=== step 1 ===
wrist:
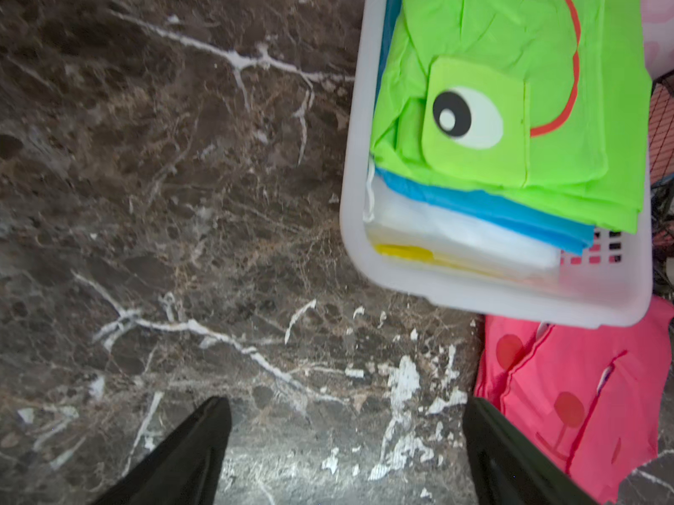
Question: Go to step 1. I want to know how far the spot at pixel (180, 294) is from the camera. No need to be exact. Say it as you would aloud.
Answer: Two hundred twenty-four millimetres

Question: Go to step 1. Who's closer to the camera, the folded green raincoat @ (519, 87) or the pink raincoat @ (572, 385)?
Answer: The folded green raincoat

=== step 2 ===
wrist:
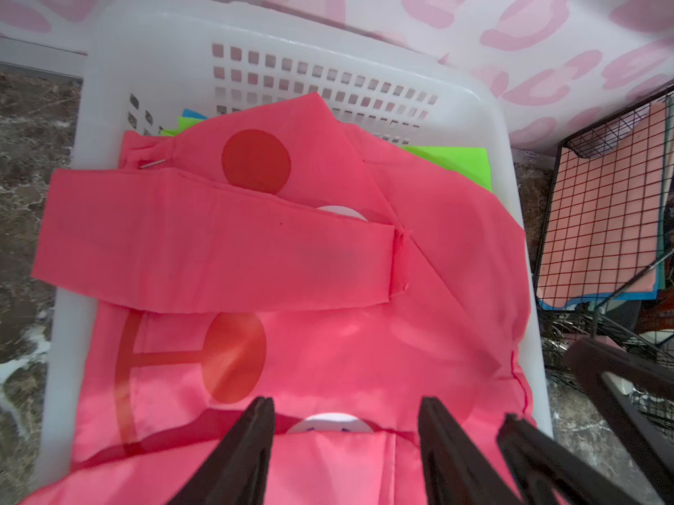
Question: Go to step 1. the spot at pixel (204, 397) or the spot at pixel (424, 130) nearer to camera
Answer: The spot at pixel (424, 130)

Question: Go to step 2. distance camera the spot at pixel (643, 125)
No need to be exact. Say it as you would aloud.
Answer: Three hundred five millimetres

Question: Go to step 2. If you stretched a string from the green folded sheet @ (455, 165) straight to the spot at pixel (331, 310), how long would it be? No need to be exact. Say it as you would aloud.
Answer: One hundred thirty-four millimetres

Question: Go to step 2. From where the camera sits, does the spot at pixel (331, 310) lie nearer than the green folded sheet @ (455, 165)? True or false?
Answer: True

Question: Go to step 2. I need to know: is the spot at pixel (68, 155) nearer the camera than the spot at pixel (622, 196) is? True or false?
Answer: True

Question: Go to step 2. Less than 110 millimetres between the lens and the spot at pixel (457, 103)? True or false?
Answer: False

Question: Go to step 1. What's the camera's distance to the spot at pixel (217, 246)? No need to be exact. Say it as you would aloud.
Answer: Two hundred thirty-four millimetres

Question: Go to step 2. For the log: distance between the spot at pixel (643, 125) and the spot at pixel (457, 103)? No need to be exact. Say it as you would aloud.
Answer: Two hundred sixty-seven millimetres

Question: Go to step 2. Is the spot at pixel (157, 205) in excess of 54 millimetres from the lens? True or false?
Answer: True

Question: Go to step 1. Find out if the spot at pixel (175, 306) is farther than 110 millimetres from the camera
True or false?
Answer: True

